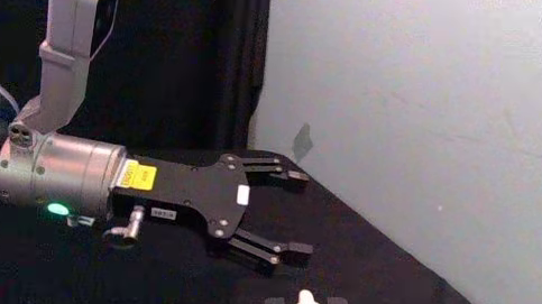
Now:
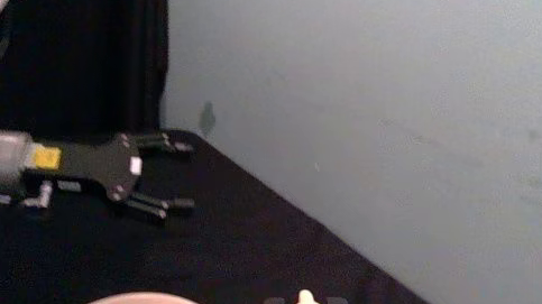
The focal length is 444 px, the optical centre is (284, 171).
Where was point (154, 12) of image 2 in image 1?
[253, 25]
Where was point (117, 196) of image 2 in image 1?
[220, 232]
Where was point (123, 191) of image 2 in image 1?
[228, 226]
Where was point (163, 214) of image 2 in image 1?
[274, 260]
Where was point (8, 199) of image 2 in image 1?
[91, 221]
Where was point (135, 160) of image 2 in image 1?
[242, 189]
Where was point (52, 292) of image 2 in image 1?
out of view
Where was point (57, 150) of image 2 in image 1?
[153, 170]
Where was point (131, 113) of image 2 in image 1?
[220, 129]
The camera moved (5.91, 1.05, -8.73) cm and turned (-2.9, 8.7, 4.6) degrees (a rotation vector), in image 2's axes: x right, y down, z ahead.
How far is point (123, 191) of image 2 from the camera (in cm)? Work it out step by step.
Same point in image 1: (228, 226)
Lens distortion: small
With the camera's turn undone = (228, 226) rotated by (2.9, -8.7, -4.6) degrees = (162, 212)
Parallax in x = 162 − 123 = 39 px
Pixels from centre = 162 − 284 = -122 px
Depth = (focal length × move right − pixels from centre × move ahead) ÷ parallax = (444 × 5.91 − (-122) × (-8.73)) ÷ 39 = (2624.04 − 1065.06) ÷ 39 = 1558.98 ÷ 39 = 40.0 cm
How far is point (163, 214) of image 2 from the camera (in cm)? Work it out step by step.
Same point in image 1: (274, 260)
Lens distortion: small
With the camera's turn undone = (274, 260) rotated by (2.9, -8.7, -4.6) degrees = (213, 241)
Parallax in x = 213 − 163 = 50 px
Pixels from centre = 213 − 284 = -71 px
Depth = (focal length × move right − pixels from centre × move ahead) ÷ parallax = (444 × 5.91 − (-71) × (-8.73)) ÷ 50 = (2624.04 − 619.83) ÷ 50 = 2004.21 ÷ 50 = 40.1 cm
